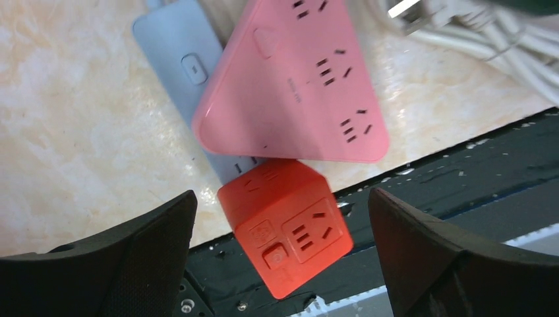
Prompt: In the camera view, is neither 'the gripper is right of the pale grey power strip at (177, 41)' nor 'the pale grey power strip is left of the gripper' false?
Response: Yes.

Prompt: In top-left-origin pixel coordinates, is the y of the pale grey power strip minus the y of the red cube socket positive or negative?
Response: Negative.

Prompt: Tapping the pale grey power strip on its left edge sends it which way, toward the centre or away from the centre of the image?
Response: Toward the centre.

Prompt: If you scatter-plot the objects' pixel coordinates on matplotlib's default y-up axes without inverting them, which of the red cube socket or the pale grey power strip is plotted higher?
Response: The red cube socket.

